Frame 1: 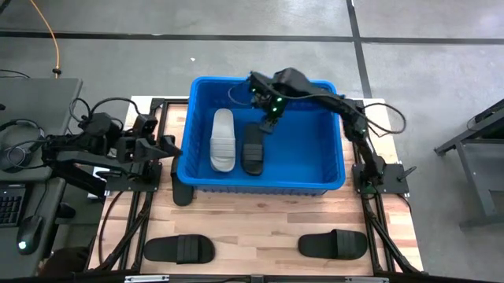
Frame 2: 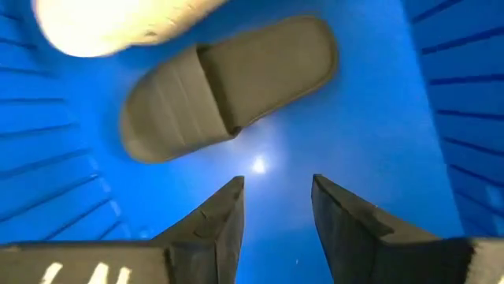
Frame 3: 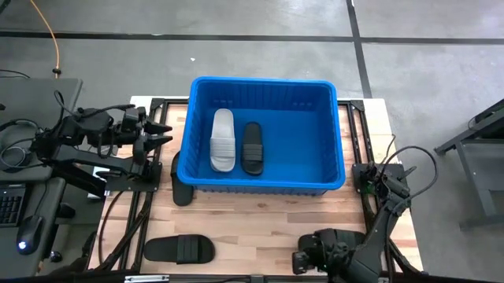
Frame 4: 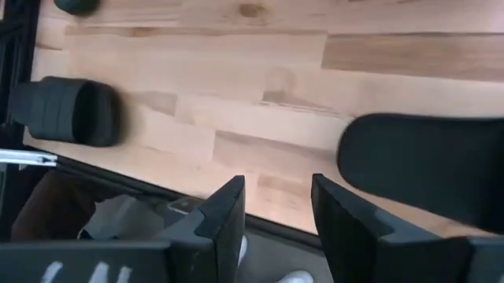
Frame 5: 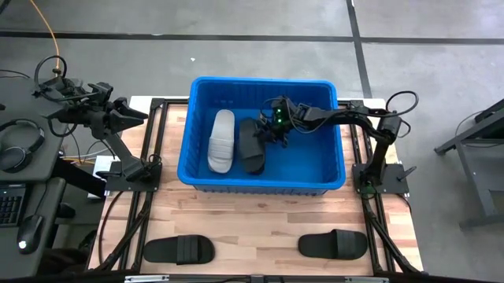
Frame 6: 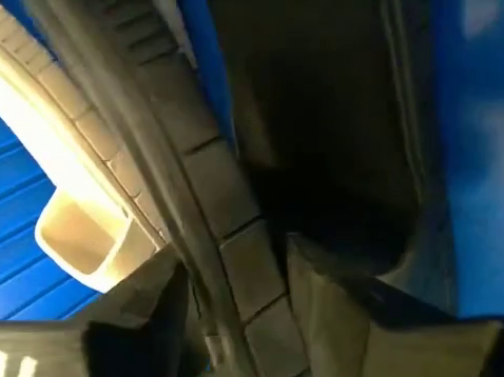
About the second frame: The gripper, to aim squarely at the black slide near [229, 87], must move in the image up.
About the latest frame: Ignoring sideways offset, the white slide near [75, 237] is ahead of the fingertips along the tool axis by 4 in.
